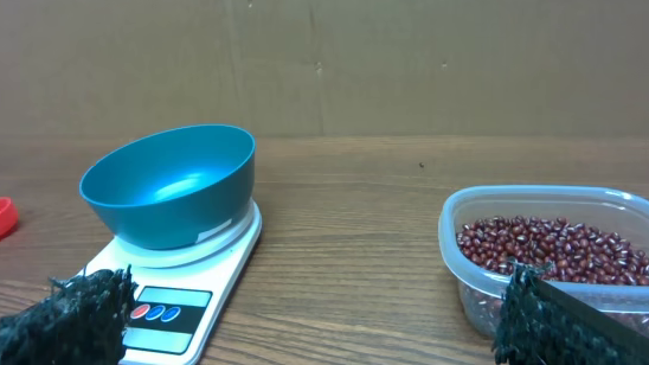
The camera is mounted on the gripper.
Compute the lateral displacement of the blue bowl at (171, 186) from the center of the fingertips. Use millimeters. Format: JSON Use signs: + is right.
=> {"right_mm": -174}
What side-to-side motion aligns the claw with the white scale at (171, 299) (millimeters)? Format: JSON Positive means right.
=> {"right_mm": -126}
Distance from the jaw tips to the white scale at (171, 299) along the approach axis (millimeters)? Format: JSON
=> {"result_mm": 168}
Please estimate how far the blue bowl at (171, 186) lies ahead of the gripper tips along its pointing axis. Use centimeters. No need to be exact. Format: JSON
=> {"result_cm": 31}
